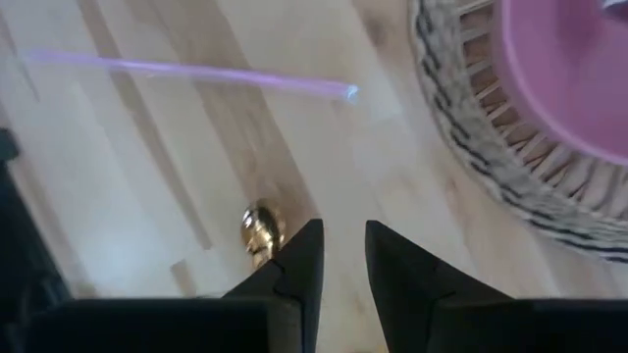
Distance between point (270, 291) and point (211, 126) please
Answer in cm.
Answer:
20.2 cm
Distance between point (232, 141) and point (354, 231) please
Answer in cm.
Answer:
11.3 cm
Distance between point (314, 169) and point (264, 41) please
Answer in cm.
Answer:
9.9 cm
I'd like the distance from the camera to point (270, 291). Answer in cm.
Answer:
6.0 cm
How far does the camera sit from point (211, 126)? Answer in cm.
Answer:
24.0 cm
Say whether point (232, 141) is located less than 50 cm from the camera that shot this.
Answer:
yes
